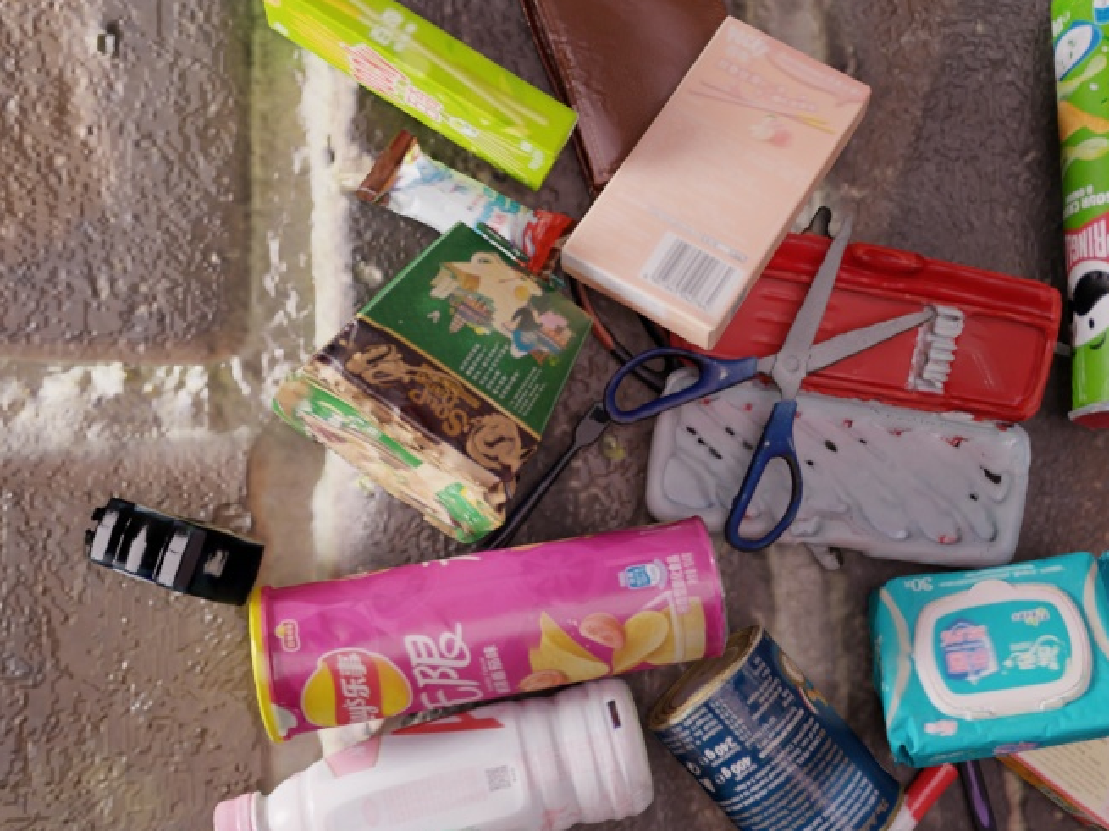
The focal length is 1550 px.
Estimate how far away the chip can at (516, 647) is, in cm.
72.3
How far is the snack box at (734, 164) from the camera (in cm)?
75.2
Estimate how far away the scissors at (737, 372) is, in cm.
75.5
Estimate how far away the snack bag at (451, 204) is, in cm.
77.3
